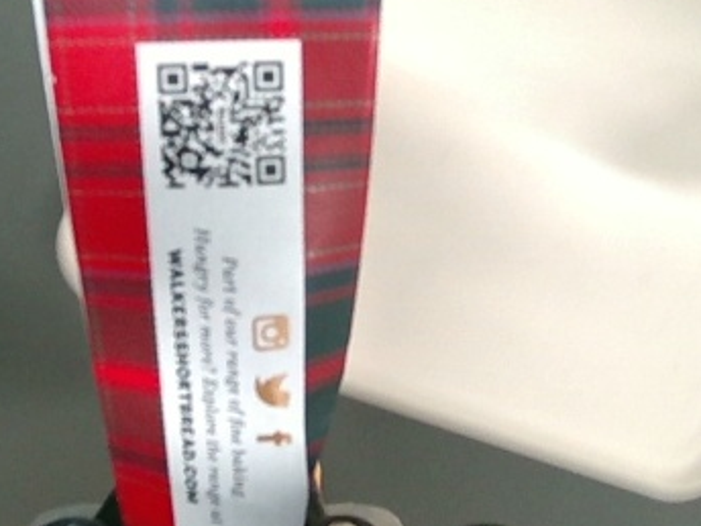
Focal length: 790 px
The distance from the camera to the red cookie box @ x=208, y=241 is 10 cm.
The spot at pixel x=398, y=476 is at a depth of 43 cm.
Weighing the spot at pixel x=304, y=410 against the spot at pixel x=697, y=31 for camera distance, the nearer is the spot at pixel x=304, y=410.
